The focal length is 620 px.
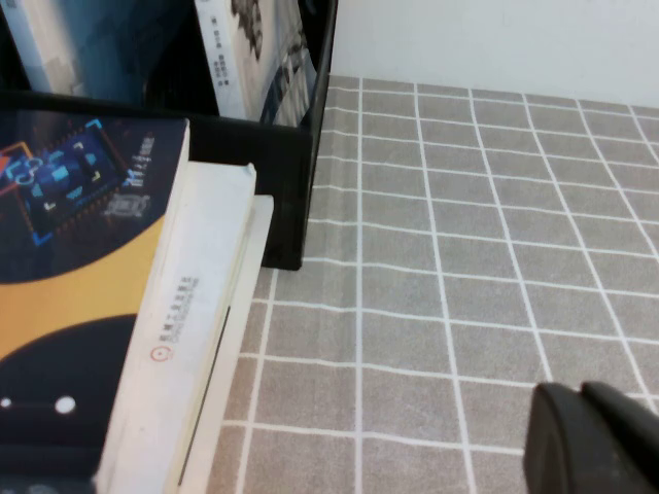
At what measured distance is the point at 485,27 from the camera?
0.541m

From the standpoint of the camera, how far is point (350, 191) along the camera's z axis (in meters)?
0.434

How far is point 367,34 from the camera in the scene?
549 millimetres

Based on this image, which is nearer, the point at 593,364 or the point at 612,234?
the point at 593,364

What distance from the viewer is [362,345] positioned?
1.071 ft

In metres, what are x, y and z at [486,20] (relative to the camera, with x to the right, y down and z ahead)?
(0.135, -0.205, 0.537)

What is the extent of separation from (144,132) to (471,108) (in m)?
0.349

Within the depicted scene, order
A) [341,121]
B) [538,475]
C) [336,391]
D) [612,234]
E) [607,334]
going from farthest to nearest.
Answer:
1. [341,121]
2. [612,234]
3. [607,334]
4. [336,391]
5. [538,475]

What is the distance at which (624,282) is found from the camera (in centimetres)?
39.1

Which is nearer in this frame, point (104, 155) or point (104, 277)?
point (104, 277)

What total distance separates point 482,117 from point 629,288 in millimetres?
212

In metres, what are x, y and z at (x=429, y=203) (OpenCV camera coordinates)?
(0.071, -0.040, 0.435)

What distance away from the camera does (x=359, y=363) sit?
0.317 meters

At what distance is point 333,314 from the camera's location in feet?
1.119

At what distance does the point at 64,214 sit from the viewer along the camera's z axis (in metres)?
0.228

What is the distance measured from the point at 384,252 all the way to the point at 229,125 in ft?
0.433

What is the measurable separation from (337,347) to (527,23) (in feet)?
1.203

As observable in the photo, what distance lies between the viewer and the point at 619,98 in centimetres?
57.9

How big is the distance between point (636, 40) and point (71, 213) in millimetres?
508

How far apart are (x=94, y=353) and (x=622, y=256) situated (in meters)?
0.347

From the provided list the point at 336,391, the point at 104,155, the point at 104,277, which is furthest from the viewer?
the point at 336,391

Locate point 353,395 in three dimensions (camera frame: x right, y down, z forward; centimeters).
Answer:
(1.3, 6.5, 30.1)

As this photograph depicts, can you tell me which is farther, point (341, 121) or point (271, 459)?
point (341, 121)
